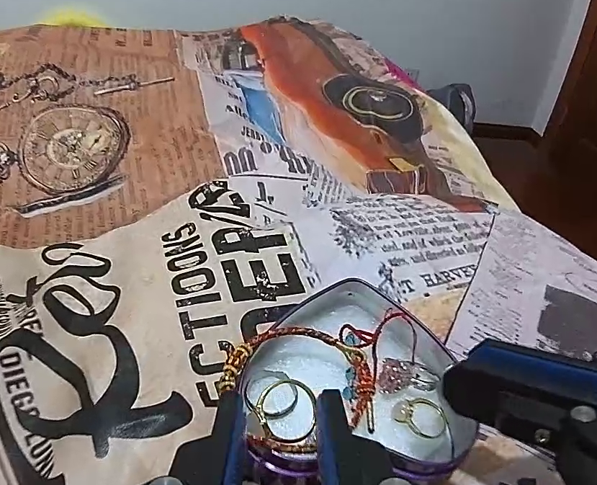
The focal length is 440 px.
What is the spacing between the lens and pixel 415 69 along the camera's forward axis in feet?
5.30

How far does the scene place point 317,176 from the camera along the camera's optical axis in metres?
0.43

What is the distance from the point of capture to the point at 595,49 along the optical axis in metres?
1.52

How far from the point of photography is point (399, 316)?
0.652 ft

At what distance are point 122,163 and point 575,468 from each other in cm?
44.7

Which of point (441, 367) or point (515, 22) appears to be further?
point (515, 22)

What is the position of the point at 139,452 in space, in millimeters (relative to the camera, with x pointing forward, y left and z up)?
(155, 64, -83)

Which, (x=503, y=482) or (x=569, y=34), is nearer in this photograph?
(x=503, y=482)

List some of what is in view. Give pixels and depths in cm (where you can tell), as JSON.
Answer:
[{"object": "braided bracelet", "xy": [283, 338]}, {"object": "gold ring", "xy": [279, 401]}, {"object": "heart-shaped tin", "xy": [456, 406], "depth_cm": 12.1}]

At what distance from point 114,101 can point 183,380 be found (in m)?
0.41

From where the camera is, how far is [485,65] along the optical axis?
1697 mm

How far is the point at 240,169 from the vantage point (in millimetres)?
419

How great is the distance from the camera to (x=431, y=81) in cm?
167.9

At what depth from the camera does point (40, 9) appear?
1004mm

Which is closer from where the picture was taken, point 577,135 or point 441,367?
point 441,367

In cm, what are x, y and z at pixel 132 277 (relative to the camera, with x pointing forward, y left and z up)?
(23.9, 9.4, -1.8)

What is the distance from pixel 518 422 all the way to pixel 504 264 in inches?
8.29

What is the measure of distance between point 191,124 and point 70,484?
0.39 m
